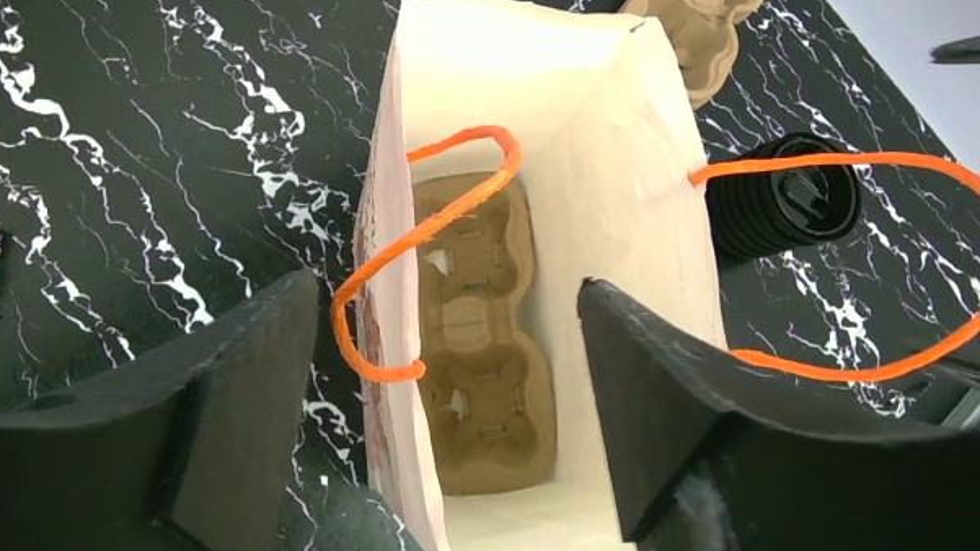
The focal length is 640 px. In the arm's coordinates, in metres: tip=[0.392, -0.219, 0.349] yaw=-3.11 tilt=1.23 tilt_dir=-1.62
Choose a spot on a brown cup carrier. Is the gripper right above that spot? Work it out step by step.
Brown cup carrier: pixel (485, 387)
Going straight down, the gripper lands at: (401, 341)
Gap right in the image ≈ 0.095 m
Gap up in the image ≈ 0.006 m (as if seen from straight overhead; perspective puts the point's pixel below the landing spot)
Image right, in the arm's axes = (cos(yaw), sin(yaw)) = (cos(-3.11), sin(-3.11)) = (-1.000, -0.032)
Image up, in the arm's axes = (-sin(yaw), cos(yaw)) = (0.032, -1.000)
Move = gap right × image right + gap up × image up = 0.095 × (-1.000, -0.032) + 0.006 × (0.032, -1.000) = (-0.095, -0.009) m
Target = tip + move = (0.392, -0.219) + (-0.095, -0.009) = (0.297, -0.228) m
Distance to move = √((-0.095)² + (-0.009)²) = 0.095 m
Lined up (within 0.02 m)? 0.095 ≥ 0.02, so no
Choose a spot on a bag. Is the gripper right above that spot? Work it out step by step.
Bag: pixel (579, 96)
Going straight down, the gripper lands at: (401, 341)
Gap right in the image ≈ 0.094 m
Gap up in the image ≈ 0.136 m
Image right, in the arm's axes = (cos(yaw), sin(yaw)) = (cos(-3.11), sin(-3.11)) = (-1.000, -0.032)
Image up, in the arm's axes = (-sin(yaw), cos(yaw)) = (0.032, -1.000)
Move = gap right × image right + gap up × image up = 0.094 × (-1.000, -0.032) + 0.136 × (0.032, -1.000) = (-0.090, -0.139) m
Target = tip + move = (0.392, -0.219) + (-0.090, -0.139) = (0.302, -0.358) m
Distance to move = √((-0.090)² + (-0.139)²) = 0.166 m
Lined up (within 0.02 m)? 0.166 ≥ 0.02, so no
